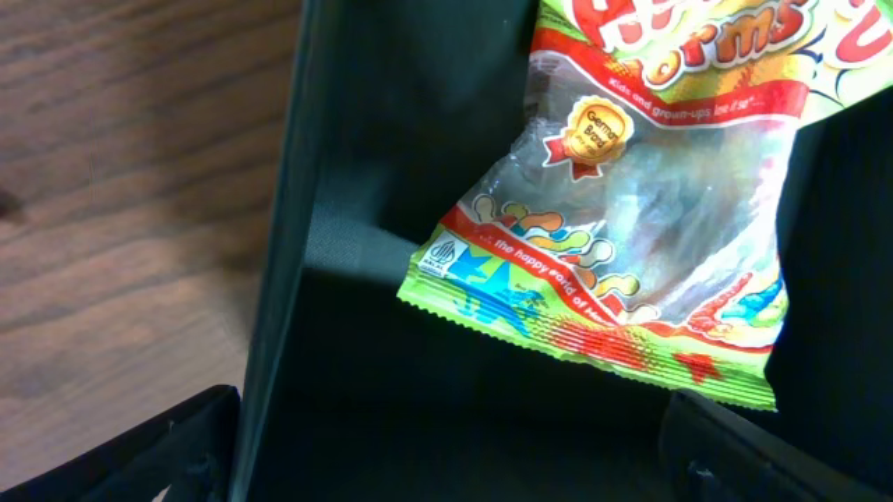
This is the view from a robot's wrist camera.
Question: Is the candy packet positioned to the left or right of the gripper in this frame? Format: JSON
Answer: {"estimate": "right"}

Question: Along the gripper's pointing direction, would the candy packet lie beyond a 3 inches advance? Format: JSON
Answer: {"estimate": false}

